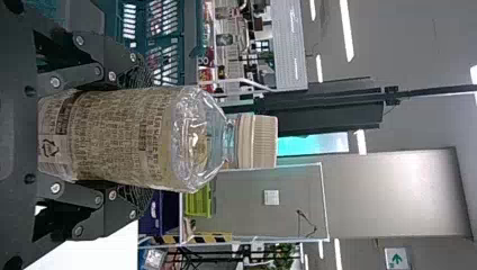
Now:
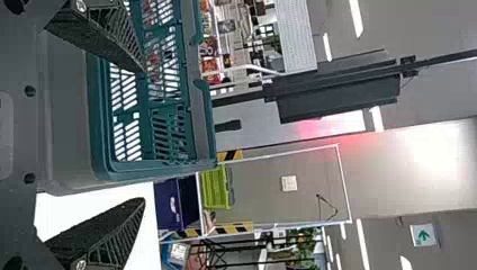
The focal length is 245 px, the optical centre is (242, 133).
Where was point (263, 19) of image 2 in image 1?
[260, 34]
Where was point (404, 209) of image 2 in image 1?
[380, 232]
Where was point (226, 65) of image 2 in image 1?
[220, 77]
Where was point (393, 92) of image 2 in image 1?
[376, 118]
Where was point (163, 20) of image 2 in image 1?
[167, 31]
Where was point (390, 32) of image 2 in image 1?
[379, 60]
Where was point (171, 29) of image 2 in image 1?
[173, 41]
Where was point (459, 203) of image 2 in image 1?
[431, 229]
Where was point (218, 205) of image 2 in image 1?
[199, 213]
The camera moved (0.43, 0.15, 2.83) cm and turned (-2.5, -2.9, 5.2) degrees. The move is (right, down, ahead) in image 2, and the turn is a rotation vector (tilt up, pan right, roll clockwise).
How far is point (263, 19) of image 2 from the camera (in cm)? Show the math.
In image 1: (260, 34)
Lens distortion: small
With the camera's turn undone = (260, 34) rotated by (2.5, 2.9, -5.2) degrees = (263, 19)
Disparity in x = 263 − 263 = 0 px, too small to triangulate
Depth by eye ≈ 740.4 cm
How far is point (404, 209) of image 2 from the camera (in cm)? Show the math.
In image 1: (380, 232)
Lens distortion: small
With the camera's turn undone = (380, 232) rotated by (2.5, 2.9, -5.2) degrees = (403, 209)
Disparity in x = 403 − 404 = -1 px, too small to triangulate
Depth by eye ≈ 190.0 cm
